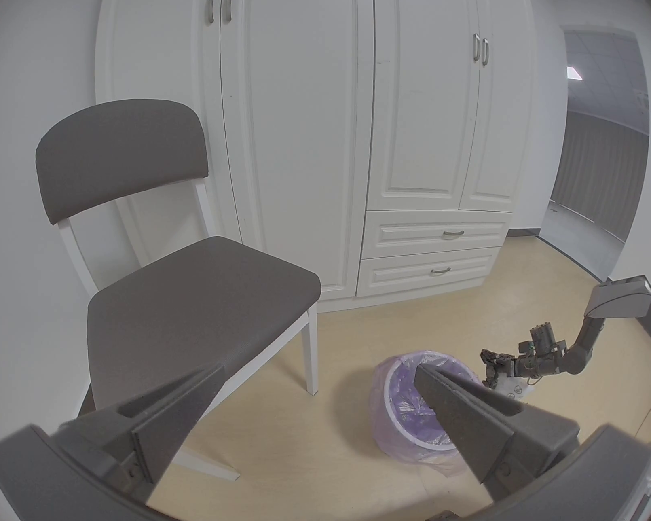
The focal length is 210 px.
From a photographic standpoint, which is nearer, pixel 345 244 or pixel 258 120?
pixel 258 120

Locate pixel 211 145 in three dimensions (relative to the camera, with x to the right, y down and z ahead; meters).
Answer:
(-0.300, -0.309, 0.470)

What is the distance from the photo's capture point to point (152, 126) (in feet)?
1.043

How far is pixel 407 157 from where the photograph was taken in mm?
594

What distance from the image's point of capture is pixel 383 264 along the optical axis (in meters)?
0.796

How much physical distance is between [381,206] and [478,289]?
836 mm

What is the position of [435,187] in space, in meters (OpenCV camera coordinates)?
(0.385, -0.257, 0.665)

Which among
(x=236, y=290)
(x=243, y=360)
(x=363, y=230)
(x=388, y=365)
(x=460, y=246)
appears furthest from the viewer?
(x=460, y=246)

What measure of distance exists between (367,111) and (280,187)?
32.8cm

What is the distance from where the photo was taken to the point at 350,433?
18.68 inches

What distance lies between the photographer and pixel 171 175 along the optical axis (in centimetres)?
38.6

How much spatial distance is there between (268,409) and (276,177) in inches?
26.71

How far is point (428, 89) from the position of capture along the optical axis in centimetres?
48.8

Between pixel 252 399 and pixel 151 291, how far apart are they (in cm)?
45.2

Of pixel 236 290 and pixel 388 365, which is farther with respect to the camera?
pixel 388 365

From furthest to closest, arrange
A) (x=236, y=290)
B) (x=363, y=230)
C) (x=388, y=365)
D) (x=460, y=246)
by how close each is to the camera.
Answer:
(x=460, y=246) → (x=363, y=230) → (x=388, y=365) → (x=236, y=290)

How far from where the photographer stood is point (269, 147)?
0.512 meters

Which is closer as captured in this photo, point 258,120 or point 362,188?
point 258,120

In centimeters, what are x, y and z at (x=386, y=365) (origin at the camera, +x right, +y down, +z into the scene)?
(14.8, 25.0, 45.8)

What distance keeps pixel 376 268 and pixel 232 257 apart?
0.548m

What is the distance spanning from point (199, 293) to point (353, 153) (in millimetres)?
526

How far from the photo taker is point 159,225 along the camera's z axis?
1.778 feet

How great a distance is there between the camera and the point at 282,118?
477 mm
